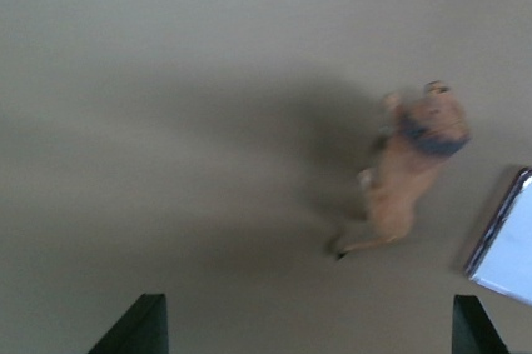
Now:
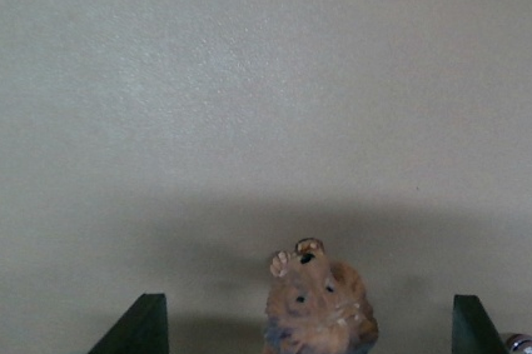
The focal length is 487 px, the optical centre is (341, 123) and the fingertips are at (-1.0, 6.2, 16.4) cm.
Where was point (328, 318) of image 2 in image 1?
[453, 122]
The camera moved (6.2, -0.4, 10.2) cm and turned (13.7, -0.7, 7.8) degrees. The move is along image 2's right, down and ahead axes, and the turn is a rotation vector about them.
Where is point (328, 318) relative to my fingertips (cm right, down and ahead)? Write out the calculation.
Same point in image 1: (453, 122)
Lens distortion: small
With the camera's turn undone = (453, 122) rotated by (-13.7, 0.7, -7.8) degrees = (469, 224)
Disparity in x = 469 - 328 = 141 px
Pixels from centre = 469 - 341 = 128 px
Depth = (focal length × move right - pixels from centre × move ahead) / disparity = (487 × 6.2 - 128 × 10.2) / 141 = (3019.4 - 1305.6) / 141 = 1713.8 / 141 = 12.2 cm
Right of the camera = (x - centre x) × depth / focal length = (328 - 341) × 12.2 / 487 = -0.3 cm
Down from the camera = (y - centre y) × depth / focal length = (318 - 123) × 12.2 / 487 = 4.9 cm
From the fingertips = (right, down, depth) - fingertips = (-0.3, 4.9, 12.2) - (-1.0, 6.2, 16.4) = (0.7, -1.3, -4.2) cm
If I closed now, would that point be between the fingertips? maybe
